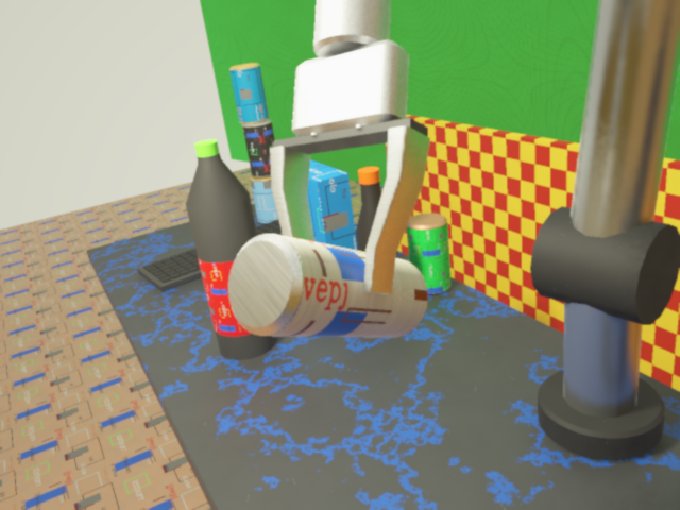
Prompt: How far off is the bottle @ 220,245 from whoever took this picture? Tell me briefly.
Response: Estimated at 0.836 m.

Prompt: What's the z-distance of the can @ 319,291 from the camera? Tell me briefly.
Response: Close to 0.317 m.

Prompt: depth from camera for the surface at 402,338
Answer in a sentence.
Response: I'd estimate 0.904 m.

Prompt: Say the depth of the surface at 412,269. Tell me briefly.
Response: 0.406 m or so.

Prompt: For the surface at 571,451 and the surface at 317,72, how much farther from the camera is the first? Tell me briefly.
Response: By about 0.261 m.

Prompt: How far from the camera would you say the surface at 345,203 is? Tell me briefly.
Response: Maybe 1.000 m.

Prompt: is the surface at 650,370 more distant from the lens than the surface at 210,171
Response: yes

